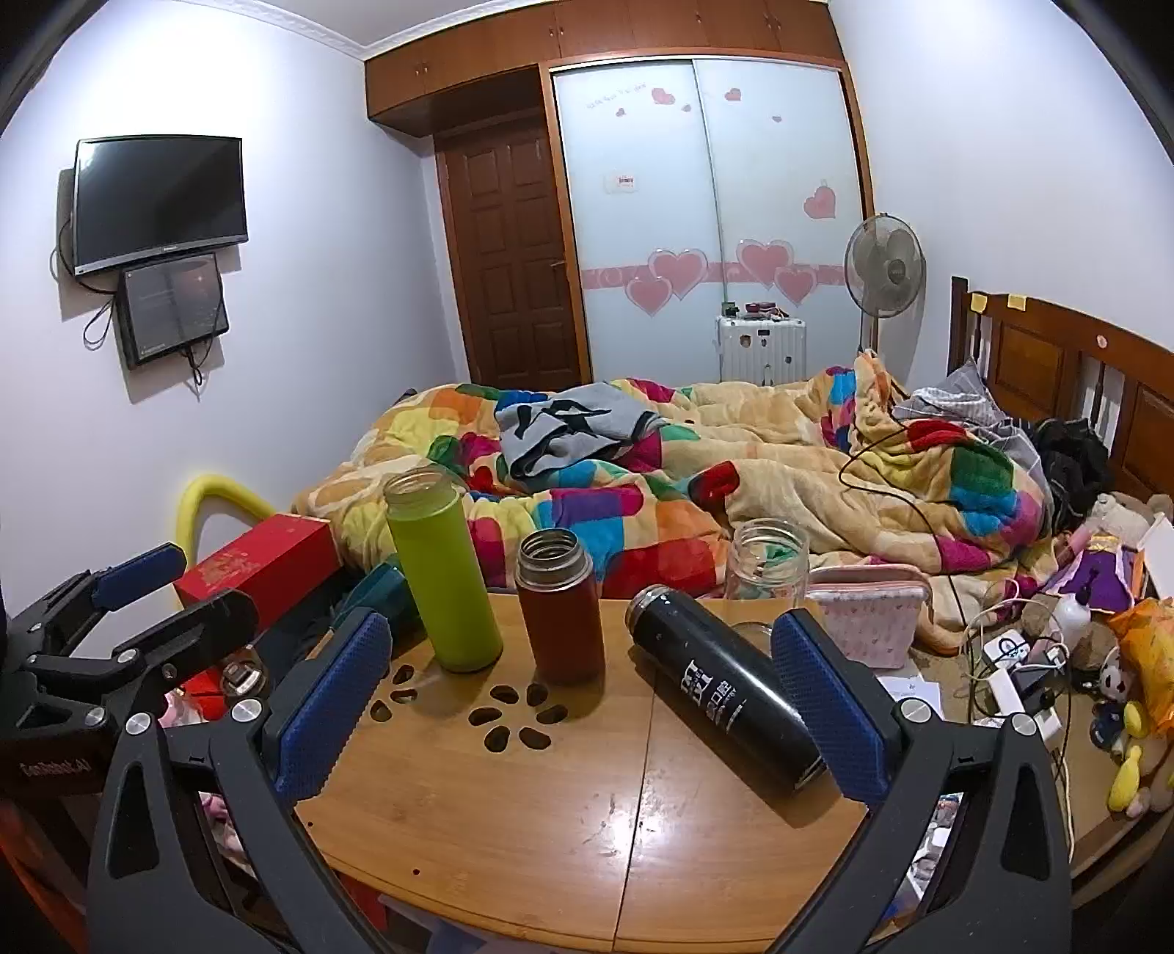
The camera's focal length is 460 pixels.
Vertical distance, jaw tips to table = 22.0 centimetres
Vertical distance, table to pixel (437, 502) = 17.1 centimetres
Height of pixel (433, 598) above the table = 9.0 centimetres
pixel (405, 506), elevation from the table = 17.2 centimetres
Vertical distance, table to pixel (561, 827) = 0.0 centimetres
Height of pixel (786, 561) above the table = 10.8 centimetres
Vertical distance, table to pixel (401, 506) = 17.2 centimetres
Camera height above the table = 30.7 centimetres
